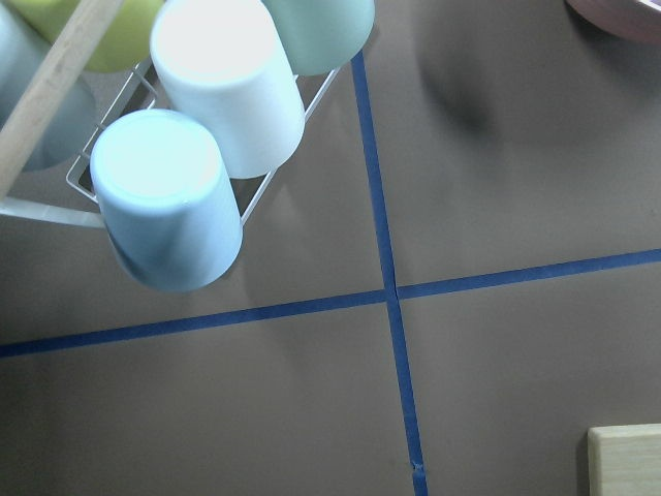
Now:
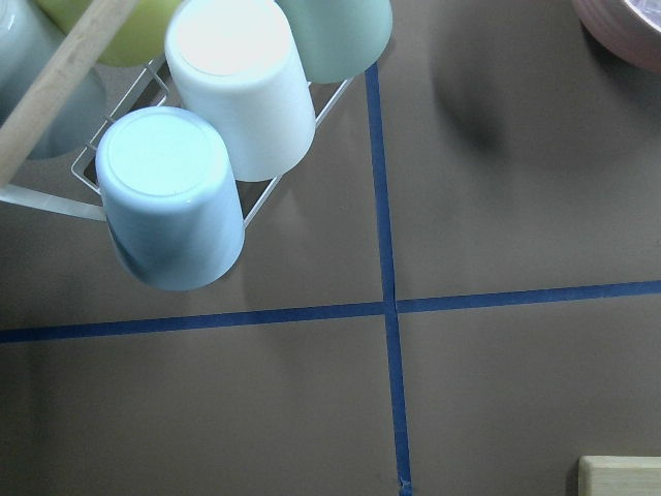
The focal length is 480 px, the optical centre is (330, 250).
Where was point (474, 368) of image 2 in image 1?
[478, 348]
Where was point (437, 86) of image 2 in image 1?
[423, 71]
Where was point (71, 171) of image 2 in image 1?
[66, 180]
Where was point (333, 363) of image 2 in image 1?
[338, 353]
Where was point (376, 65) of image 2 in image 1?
[361, 53]
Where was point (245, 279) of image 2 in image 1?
[246, 276]
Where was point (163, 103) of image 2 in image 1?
[153, 106]
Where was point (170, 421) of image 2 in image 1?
[182, 421]
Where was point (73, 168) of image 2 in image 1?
[68, 178]
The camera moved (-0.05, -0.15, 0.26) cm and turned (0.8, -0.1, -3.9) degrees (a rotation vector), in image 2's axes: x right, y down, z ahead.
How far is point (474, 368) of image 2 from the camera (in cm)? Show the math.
Match in image 1: (478, 348)
Lens distortion: small
Without the rotation = (478, 348) rotated by (-0.8, 0.1, 3.9) degrees = (472, 365)
Parallax in y = 365 − 368 = -3 px, too small to triangulate
Depth by eye ≈ 36.1 cm
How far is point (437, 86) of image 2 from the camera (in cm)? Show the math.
Match in image 1: (423, 71)
Lens distortion: small
Without the rotation = (423, 71) rotated by (-0.8, 0.1, 3.9) degrees = (435, 85)
Parallax in x = 435 − 437 = -2 px, too small to triangulate
Depth by eye ≈ 36.6 cm
